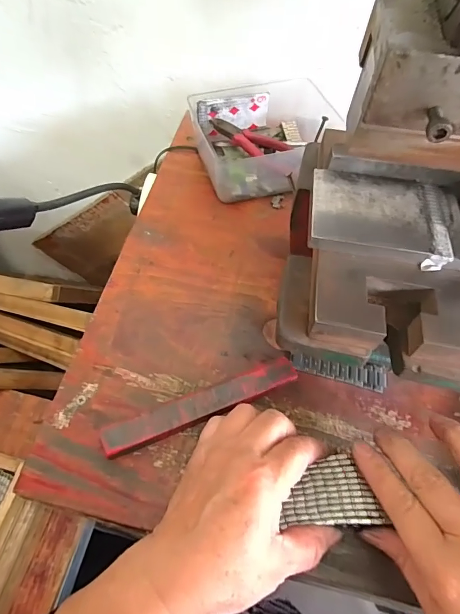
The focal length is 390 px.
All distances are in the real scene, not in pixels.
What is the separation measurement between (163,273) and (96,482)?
18.6 centimetres

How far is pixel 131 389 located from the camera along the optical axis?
0.308 metres

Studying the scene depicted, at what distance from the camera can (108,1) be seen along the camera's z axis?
0.440m

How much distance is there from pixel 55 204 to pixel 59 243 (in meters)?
0.563

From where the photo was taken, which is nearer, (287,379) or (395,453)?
(395,453)

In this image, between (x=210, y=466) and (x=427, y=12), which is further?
(x=210, y=466)

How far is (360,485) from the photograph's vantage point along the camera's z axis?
266mm

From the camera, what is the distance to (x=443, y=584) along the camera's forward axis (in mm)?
209

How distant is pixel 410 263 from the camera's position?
0.259 metres

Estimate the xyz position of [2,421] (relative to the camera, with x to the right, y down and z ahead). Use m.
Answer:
(-0.300, 0.150, 0.498)

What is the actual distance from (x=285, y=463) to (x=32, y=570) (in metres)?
0.365

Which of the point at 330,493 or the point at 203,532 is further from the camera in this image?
the point at 330,493

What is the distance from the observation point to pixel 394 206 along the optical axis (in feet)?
0.885

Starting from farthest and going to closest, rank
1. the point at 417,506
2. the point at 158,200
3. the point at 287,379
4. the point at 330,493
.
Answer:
the point at 158,200
the point at 287,379
the point at 330,493
the point at 417,506

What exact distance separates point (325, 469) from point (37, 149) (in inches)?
27.51

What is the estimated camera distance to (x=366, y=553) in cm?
26.3

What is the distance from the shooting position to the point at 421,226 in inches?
10.30

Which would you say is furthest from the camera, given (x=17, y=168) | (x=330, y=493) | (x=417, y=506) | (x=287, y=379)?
(x=17, y=168)

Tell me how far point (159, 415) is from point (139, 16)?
47.8cm

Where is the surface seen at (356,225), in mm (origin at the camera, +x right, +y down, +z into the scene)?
(83, -55, 260)

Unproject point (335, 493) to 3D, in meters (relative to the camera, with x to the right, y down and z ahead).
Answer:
(0.066, 0.118, 0.263)

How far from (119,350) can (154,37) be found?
0.413 meters

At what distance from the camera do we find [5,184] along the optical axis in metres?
0.741
